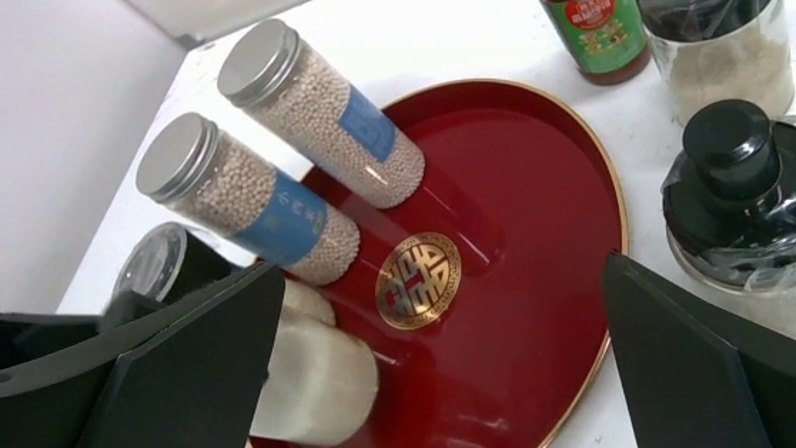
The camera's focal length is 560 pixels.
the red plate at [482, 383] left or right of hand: right
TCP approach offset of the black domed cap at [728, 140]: 0.039 m
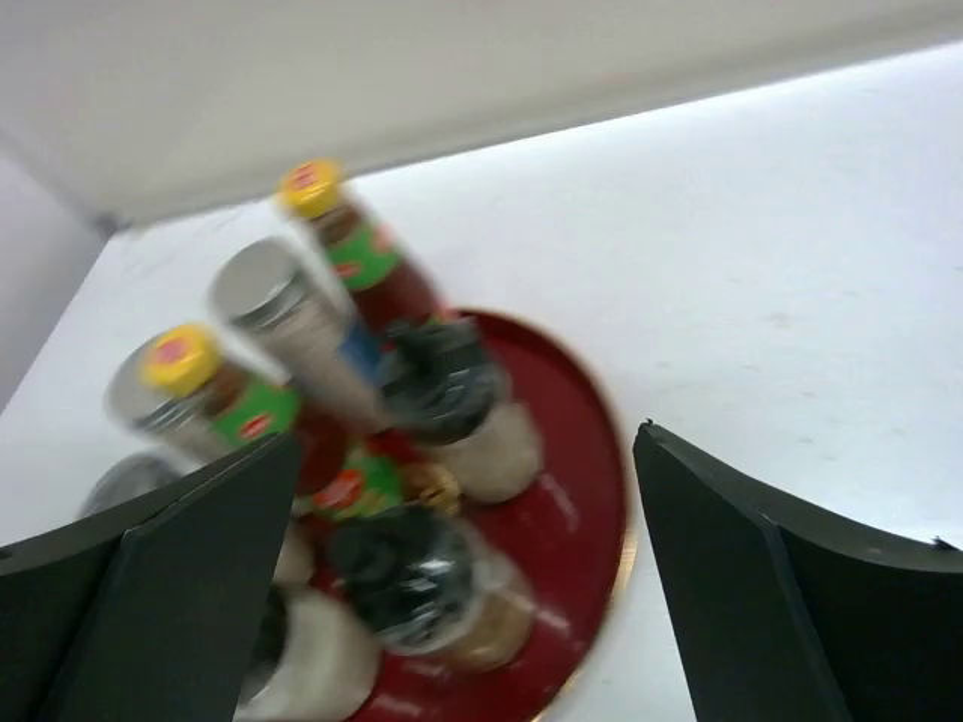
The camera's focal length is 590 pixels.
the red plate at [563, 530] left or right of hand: right
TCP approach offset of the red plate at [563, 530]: 0.068 m
